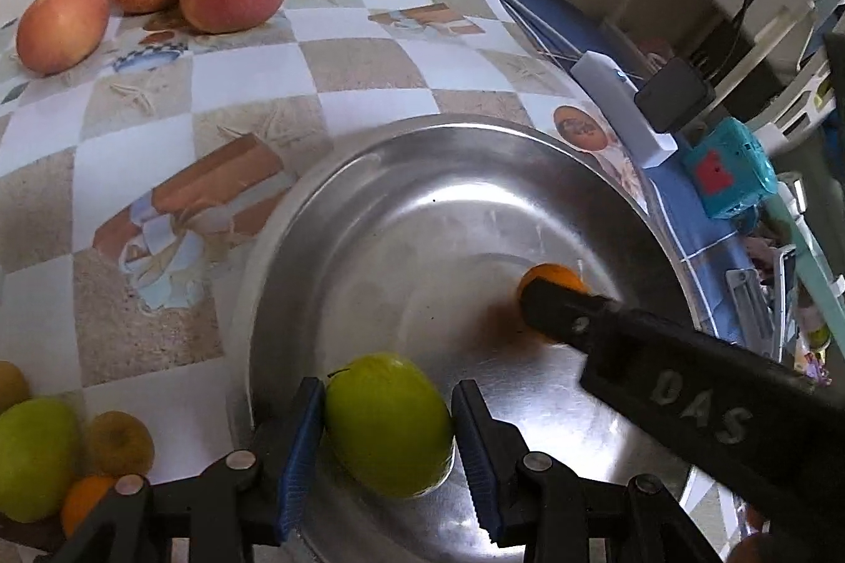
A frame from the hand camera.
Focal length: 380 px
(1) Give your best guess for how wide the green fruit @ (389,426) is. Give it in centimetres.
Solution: 3.7
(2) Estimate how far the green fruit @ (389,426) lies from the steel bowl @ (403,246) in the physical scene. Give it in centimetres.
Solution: 8.7
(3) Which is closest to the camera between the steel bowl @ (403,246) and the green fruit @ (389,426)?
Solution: green fruit
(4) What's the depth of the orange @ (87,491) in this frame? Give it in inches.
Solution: 3.3
